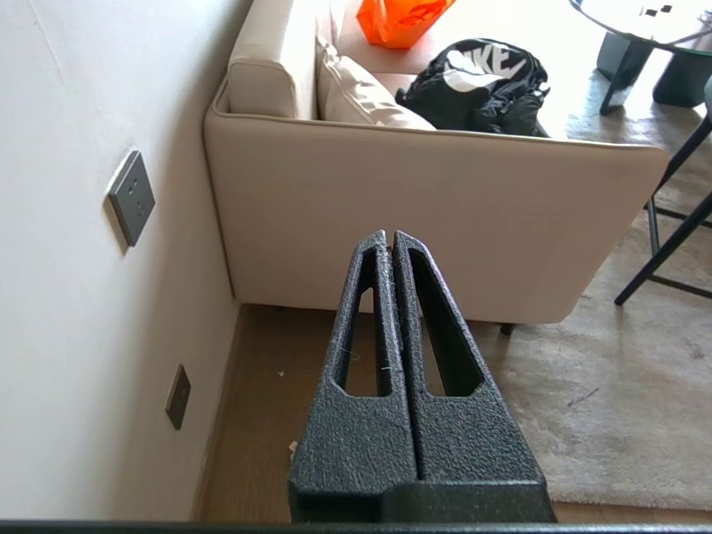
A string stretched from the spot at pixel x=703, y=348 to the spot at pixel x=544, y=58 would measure 1.83 metres.
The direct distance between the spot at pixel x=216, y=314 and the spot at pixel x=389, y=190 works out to 0.46 metres.
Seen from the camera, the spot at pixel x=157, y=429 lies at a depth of 0.73 metres.
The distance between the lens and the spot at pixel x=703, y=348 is 1.41 metres.
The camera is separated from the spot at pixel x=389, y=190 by 0.93 metres.
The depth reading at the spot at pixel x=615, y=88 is 2.28 metres.
